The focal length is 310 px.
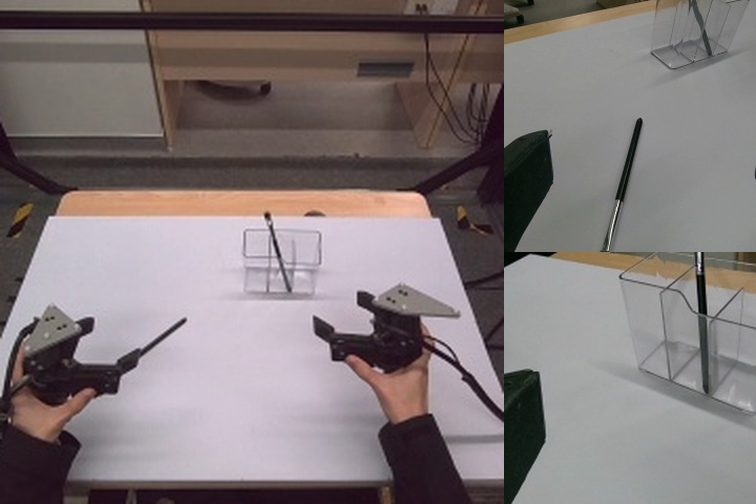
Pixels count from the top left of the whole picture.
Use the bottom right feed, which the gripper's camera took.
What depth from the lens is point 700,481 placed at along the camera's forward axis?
0.221 m

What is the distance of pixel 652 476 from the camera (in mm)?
231

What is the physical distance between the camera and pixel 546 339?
39.1cm

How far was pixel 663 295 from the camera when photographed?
0.233 metres

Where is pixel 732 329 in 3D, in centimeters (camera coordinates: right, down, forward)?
(7.1, -3.4, 21.2)

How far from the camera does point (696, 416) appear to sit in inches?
10.38

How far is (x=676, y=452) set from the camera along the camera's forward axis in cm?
24.2

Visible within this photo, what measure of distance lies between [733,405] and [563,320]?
10.05 inches

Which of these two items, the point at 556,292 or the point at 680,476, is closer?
the point at 680,476

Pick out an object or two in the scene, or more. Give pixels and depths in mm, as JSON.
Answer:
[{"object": "holder", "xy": [751, 339], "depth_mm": 208}]

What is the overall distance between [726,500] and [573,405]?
15.8cm

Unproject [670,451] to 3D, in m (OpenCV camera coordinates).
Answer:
(0.032, 0.057, 0.243)

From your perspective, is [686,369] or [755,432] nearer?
[755,432]

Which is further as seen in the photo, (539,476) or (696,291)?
(696,291)

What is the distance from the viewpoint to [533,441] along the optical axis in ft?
0.294

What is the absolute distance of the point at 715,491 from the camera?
0.702 feet

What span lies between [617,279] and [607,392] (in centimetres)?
24.5

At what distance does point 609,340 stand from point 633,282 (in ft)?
0.417
